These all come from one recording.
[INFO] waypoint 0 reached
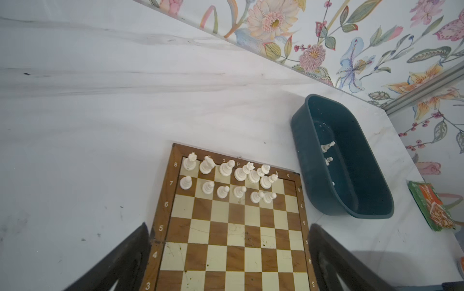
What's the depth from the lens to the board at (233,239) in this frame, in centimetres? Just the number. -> 21.9
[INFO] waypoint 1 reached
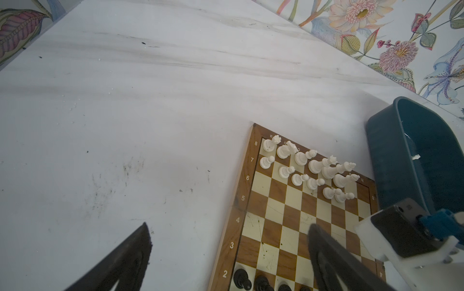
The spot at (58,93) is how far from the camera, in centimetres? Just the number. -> 20.0
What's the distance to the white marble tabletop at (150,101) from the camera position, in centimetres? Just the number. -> 23.2
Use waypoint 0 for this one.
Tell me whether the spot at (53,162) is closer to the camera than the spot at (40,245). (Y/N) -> N.
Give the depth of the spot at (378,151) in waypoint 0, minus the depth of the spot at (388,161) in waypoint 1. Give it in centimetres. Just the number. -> 21.8
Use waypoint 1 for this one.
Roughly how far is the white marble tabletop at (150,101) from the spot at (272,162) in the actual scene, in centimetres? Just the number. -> 19.3
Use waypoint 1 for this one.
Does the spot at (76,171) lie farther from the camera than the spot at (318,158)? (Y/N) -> N.
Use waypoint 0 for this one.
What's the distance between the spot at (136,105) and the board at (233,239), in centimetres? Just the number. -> 24.1
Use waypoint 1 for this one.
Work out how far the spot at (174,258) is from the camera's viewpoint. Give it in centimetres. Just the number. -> 17.7
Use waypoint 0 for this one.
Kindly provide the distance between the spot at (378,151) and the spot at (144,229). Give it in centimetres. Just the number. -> 65.9
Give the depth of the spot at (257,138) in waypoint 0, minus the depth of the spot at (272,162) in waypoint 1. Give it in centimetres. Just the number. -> 9.8
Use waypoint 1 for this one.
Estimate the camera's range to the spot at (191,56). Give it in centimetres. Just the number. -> 28.3
